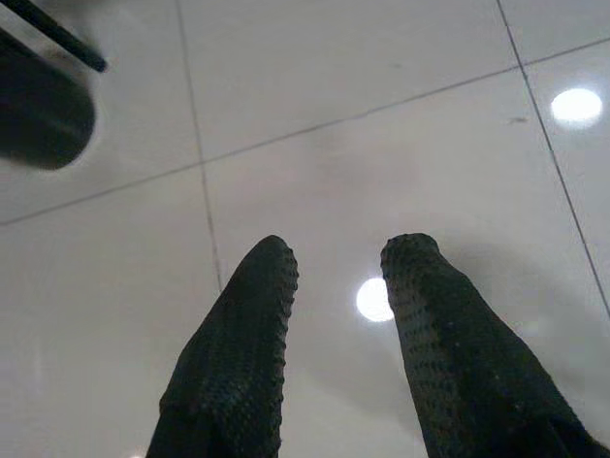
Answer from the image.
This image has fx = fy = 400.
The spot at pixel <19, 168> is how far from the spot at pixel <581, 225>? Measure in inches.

41.5 in

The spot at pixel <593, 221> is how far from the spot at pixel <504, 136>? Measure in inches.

6.6 in

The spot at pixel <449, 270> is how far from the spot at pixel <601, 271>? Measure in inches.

22.7 in

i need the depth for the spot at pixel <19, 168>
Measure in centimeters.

85.6 cm

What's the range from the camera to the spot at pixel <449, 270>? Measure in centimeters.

7.9 cm

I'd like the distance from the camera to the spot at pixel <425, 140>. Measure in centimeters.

60.7 cm

